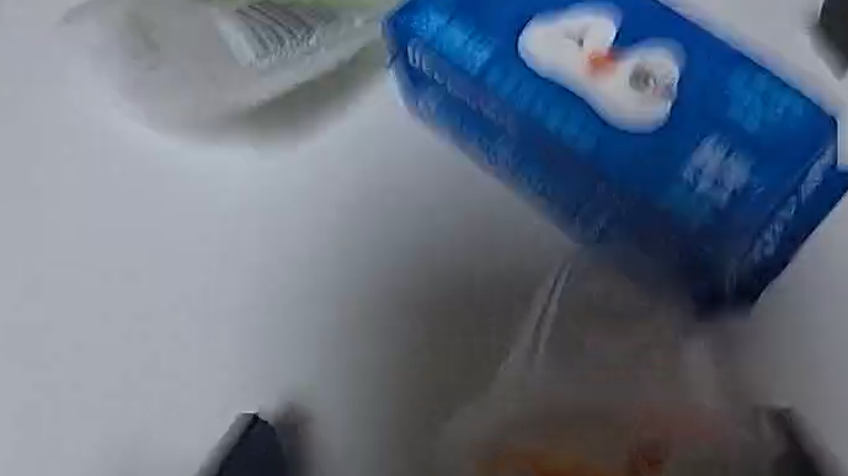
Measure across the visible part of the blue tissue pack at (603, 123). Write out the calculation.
Real size ~ 4.4 cm
Endpoints: (545, 207), (681, 13)
Size in pixels = sqrt((681 - 545)**2 + (207 - 13)**2) = 237 px
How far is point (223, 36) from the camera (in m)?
0.14
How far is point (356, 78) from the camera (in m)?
0.16
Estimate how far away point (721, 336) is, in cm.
13.3
